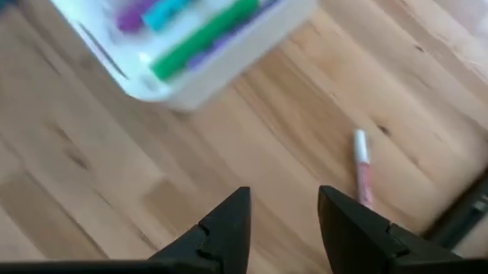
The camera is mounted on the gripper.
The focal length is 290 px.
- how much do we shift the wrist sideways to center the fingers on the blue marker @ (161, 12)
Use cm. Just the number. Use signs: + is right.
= -10.3
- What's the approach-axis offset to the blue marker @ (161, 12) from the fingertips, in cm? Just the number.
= 20.1
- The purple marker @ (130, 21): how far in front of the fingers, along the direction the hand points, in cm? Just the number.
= 19.9
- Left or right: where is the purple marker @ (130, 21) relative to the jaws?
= left
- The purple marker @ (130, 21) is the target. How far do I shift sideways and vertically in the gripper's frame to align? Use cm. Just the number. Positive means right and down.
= -13.3, -7.1
